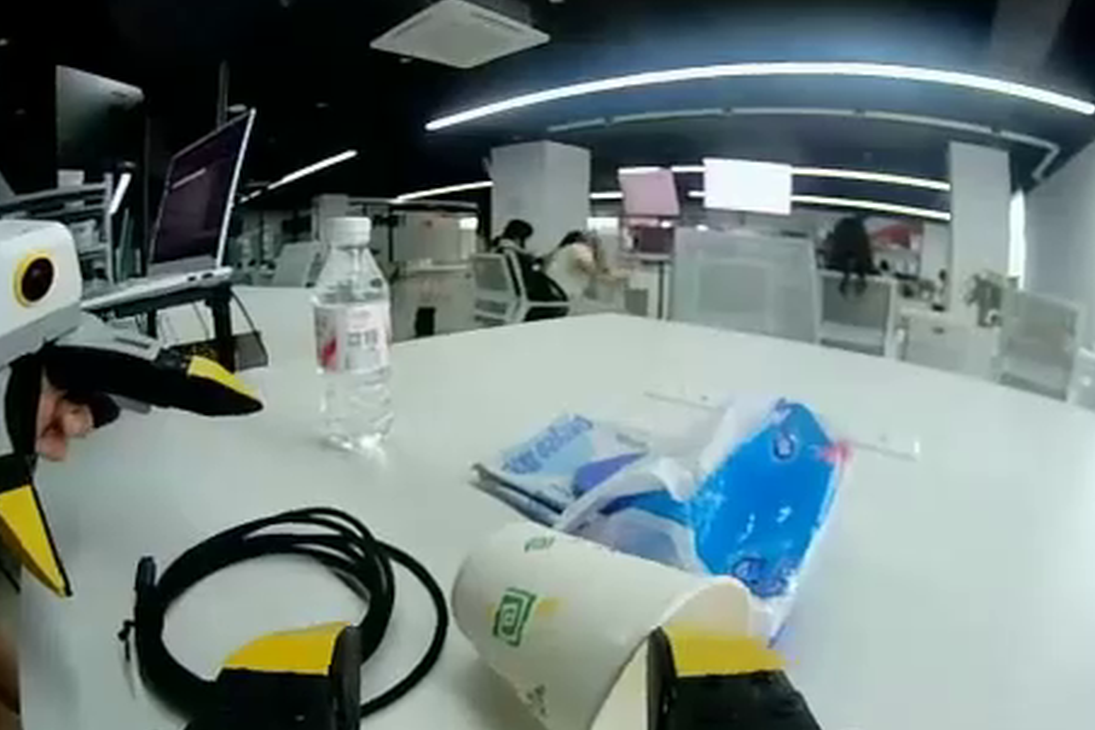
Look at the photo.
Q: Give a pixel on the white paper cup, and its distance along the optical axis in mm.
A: (574,632), 114 millimeters
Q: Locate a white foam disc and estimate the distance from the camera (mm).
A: I can't find the white foam disc in this picture.
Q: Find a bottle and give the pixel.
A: (354,368)
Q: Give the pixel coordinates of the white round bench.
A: I can't answer that: there isn't a white round bench in the photo.
